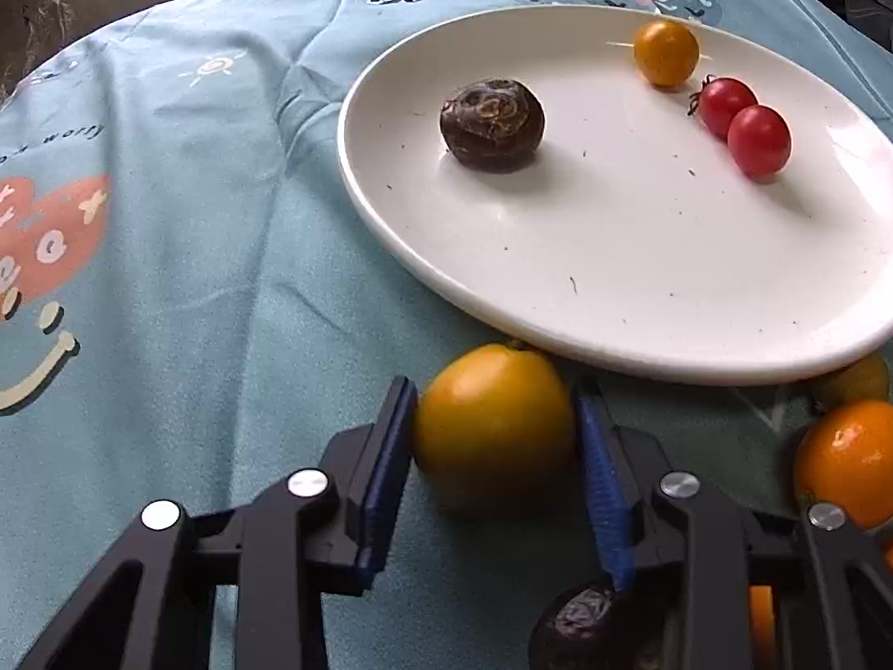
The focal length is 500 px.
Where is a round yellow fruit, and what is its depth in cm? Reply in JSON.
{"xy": [491, 430], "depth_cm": 10.1}
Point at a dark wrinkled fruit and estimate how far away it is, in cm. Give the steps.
Position in the image: (491, 124)
Opposite edges: (439, 126), (544, 126)
Span in pixels = 544 − 439 = 105 px
Actual span ≈ 4.2 cm
Distance = focal length × actual span / span in pixels = 500 × 4.2 / 105 = 20.0 cm
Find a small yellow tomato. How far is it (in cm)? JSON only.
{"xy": [666, 51], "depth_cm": 24.3}
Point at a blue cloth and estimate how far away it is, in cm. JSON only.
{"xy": [163, 233], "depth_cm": 17.1}
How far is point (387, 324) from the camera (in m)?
0.154
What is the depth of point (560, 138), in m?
0.221
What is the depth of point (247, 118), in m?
0.231
